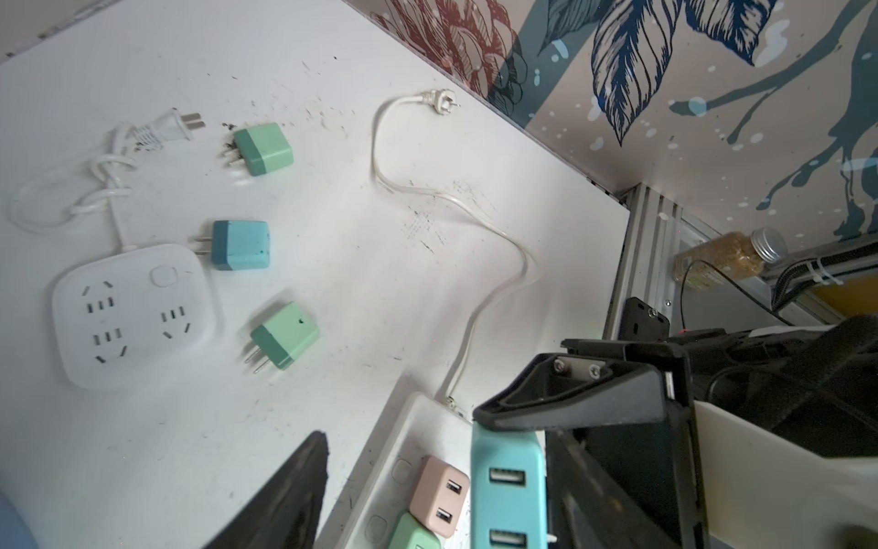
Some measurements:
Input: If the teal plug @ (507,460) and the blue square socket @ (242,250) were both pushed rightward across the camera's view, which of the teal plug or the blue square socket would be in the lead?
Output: The teal plug.
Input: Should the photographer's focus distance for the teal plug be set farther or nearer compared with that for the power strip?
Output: Nearer.
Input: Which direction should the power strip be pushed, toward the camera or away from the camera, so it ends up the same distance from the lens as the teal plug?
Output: Toward the camera.
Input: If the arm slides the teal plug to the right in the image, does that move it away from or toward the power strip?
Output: Away from.
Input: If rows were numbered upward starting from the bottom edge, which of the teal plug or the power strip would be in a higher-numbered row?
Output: The power strip.
